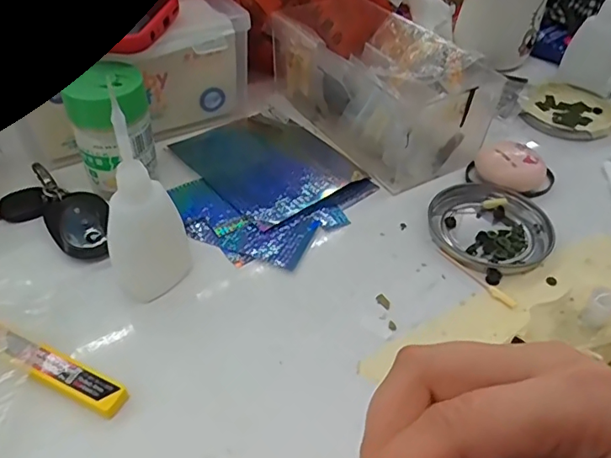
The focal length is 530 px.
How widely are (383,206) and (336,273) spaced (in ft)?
0.24

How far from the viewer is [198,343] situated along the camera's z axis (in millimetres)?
279

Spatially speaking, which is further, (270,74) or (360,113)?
(270,74)

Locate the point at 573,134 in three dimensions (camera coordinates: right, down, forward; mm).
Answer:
(224, -79, 441)

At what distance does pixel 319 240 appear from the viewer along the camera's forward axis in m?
0.34

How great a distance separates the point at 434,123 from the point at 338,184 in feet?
0.26

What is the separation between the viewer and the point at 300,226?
13.72 inches

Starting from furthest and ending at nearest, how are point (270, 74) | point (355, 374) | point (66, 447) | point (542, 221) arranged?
point (270, 74), point (542, 221), point (355, 374), point (66, 447)

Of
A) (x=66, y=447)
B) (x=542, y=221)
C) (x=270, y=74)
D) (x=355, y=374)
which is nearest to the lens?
(x=66, y=447)

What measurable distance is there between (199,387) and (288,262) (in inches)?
3.78

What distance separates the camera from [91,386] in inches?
10.02

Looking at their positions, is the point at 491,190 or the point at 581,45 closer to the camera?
the point at 491,190

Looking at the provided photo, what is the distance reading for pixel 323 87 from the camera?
0.41 meters

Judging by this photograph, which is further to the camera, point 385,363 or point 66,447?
point 385,363

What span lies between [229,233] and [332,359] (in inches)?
4.40

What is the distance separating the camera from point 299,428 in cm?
25.2

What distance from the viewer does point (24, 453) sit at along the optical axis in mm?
234

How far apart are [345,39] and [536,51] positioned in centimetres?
21.4

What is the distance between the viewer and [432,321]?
11.76 inches

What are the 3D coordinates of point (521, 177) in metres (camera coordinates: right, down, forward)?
(0.152, -0.037, 0.373)

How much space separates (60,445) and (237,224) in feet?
0.53

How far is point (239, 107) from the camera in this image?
440 mm

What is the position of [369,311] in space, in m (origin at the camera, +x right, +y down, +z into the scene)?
(0.037, 0.047, 0.304)
